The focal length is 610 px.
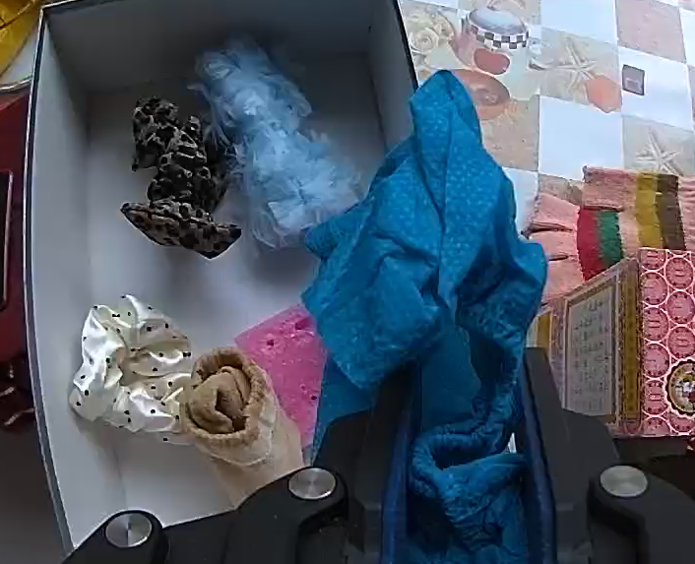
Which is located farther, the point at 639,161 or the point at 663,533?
the point at 639,161

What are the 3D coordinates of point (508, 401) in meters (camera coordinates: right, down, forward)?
(0.028, 0.022, 0.104)

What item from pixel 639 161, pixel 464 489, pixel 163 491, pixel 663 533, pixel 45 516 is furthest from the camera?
pixel 45 516

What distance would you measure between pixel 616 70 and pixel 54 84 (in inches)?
15.56

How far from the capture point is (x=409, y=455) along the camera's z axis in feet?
0.31

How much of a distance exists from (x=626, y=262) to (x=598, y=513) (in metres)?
0.19

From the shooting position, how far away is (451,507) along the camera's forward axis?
0.09 meters

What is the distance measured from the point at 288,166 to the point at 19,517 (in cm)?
84.3

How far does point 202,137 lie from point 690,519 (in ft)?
1.08

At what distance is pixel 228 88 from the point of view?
33.7cm

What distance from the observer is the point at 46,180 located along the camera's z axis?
0.957 ft

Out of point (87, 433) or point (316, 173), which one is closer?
point (87, 433)

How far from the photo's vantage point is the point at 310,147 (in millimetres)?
346

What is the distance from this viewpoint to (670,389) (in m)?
0.21

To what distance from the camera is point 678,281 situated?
0.22 meters

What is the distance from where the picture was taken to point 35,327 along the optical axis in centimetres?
25.7

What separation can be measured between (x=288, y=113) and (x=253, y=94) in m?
0.03

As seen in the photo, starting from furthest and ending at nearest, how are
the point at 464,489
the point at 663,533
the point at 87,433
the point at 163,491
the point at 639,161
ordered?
1. the point at 639,161
2. the point at 163,491
3. the point at 87,433
4. the point at 464,489
5. the point at 663,533

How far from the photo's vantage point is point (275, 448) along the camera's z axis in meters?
0.29

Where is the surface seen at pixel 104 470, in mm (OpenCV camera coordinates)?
(-137, 104, 305)

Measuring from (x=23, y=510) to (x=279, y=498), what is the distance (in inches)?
38.49

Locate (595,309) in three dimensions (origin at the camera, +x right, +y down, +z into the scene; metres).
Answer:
(0.112, 0.014, 0.260)
